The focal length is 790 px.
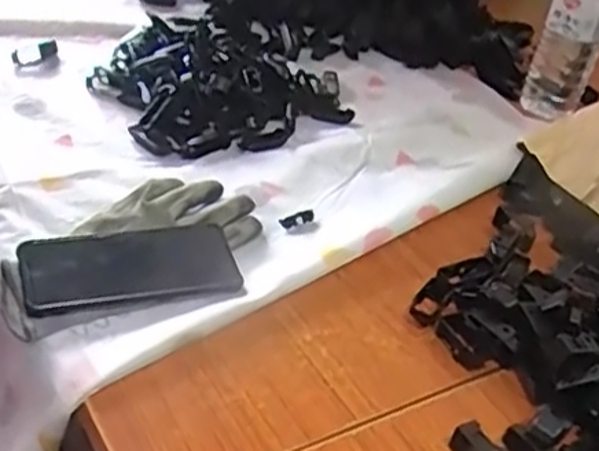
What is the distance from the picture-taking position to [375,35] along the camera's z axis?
1006 mm

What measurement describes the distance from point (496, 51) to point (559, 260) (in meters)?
0.41

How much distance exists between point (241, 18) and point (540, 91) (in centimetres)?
37.0

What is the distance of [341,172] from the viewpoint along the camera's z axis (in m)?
0.76

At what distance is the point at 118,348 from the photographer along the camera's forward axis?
550mm

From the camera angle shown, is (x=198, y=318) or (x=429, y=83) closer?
(x=198, y=318)

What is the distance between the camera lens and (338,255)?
0.66 meters

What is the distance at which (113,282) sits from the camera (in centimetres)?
58.1

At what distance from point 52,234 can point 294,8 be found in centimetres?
49.7

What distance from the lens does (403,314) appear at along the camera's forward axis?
2.043 ft

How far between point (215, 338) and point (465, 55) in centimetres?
59.0

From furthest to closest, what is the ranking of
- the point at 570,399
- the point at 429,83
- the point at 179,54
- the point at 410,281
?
the point at 429,83
the point at 179,54
the point at 410,281
the point at 570,399

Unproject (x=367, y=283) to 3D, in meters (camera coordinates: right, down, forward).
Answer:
(0.056, 0.048, 0.644)

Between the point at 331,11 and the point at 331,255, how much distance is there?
1.481 ft

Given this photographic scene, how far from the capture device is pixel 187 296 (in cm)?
59.4

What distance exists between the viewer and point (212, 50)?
87.9cm

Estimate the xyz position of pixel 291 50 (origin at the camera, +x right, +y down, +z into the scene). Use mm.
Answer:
(-9, -207, 944)

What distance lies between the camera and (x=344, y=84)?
91.0 cm

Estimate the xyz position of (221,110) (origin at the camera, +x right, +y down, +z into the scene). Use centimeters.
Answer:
(-7.6, -11.3, 78.2)

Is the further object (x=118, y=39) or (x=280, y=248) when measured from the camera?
(x=118, y=39)

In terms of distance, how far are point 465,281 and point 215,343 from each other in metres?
0.22

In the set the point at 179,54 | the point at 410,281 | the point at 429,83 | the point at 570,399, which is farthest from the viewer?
the point at 429,83

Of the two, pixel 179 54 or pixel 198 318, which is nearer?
pixel 198 318
